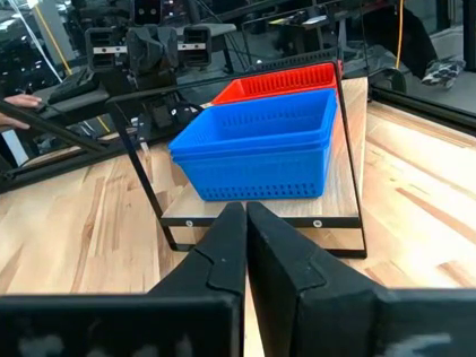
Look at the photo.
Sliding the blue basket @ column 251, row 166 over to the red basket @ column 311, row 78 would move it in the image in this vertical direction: up.
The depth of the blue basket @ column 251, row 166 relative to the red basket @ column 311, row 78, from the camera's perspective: closer.
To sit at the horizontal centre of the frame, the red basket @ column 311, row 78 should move left.
